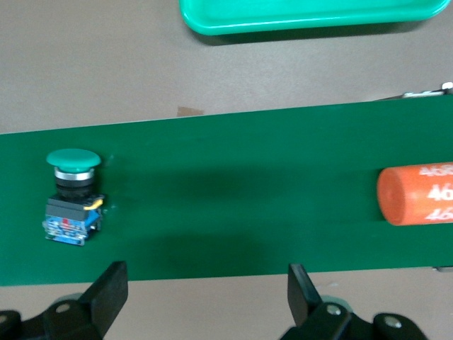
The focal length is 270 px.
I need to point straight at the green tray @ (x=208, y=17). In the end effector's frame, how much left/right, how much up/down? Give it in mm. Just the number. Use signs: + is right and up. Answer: -8, 202
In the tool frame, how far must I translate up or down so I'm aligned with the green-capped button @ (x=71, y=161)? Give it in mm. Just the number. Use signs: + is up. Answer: 60
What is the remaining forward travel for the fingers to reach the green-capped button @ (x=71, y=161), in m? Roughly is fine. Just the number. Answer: 0.07
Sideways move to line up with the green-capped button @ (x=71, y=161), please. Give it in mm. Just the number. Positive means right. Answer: -118
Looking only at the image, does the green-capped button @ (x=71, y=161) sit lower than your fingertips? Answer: no
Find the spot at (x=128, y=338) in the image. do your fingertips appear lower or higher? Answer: higher
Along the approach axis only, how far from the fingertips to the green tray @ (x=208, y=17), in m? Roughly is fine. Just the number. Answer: 0.14
